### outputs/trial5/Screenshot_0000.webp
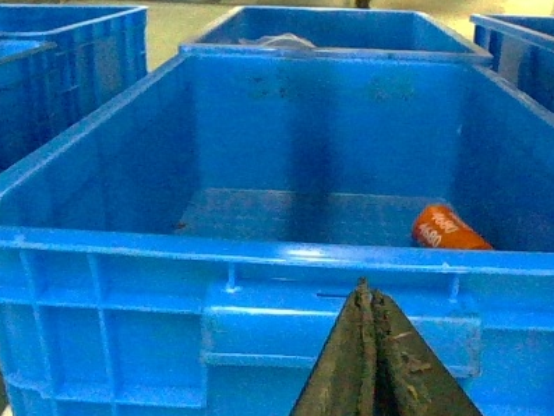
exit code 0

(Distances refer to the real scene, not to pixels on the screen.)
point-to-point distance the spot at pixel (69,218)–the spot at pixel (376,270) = 19.2 cm
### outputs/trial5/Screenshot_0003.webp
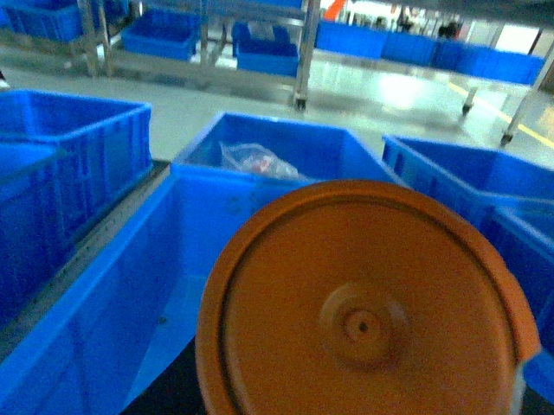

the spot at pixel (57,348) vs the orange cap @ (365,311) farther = the spot at pixel (57,348)
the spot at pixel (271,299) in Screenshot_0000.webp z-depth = 21.0 cm
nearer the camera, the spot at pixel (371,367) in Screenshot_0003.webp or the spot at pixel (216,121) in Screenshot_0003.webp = the spot at pixel (371,367) in Screenshot_0003.webp
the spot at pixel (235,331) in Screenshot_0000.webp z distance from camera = 21.0 cm
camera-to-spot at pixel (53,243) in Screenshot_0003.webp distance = 47.3 cm
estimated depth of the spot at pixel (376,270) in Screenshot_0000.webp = 20.4 cm
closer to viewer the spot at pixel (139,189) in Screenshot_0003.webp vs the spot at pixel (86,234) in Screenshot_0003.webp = the spot at pixel (86,234) in Screenshot_0003.webp
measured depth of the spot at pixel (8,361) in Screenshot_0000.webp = 25.2 cm
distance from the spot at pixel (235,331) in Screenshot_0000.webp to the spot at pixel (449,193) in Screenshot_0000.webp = 47.5 cm
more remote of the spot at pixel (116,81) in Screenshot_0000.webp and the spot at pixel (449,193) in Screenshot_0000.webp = the spot at pixel (116,81) in Screenshot_0000.webp
